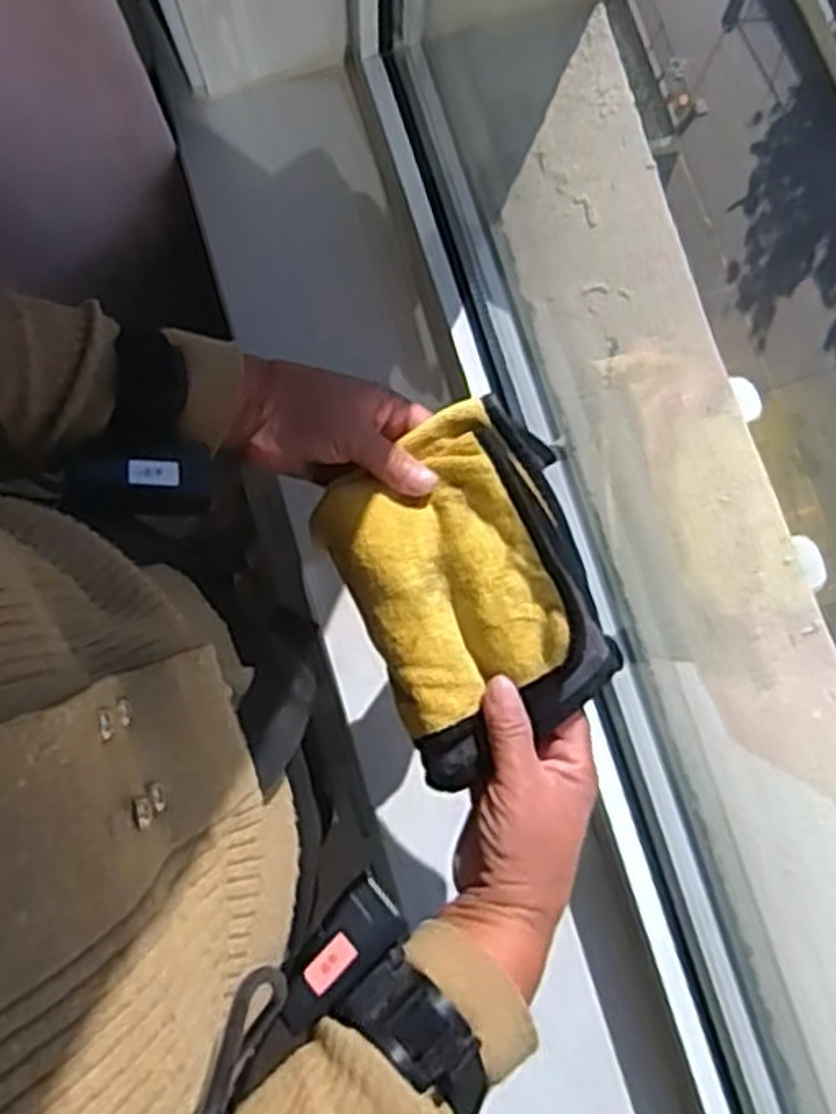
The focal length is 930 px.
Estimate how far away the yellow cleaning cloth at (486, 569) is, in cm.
49.7
